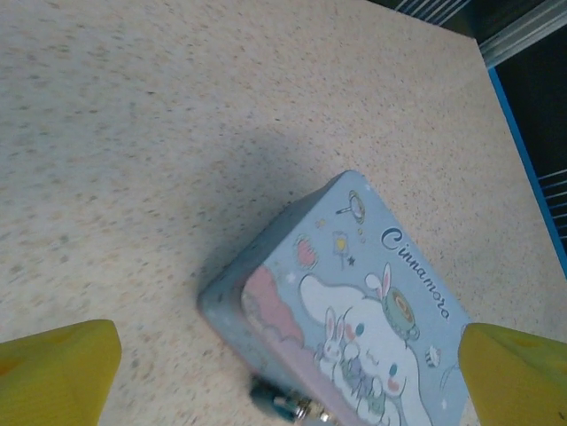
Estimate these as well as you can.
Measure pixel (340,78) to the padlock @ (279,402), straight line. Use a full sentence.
A straight line from pixel (340,78) to the padlock @ (279,402) would be 32.1 cm long.

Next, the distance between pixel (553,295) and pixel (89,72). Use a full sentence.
Taking depth into account, pixel (553,295) and pixel (89,72) are 64.5 cm apart.

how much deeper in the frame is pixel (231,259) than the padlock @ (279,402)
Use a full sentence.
Pixel (231,259) is more remote from the camera than the padlock @ (279,402) by 4.2 cm.

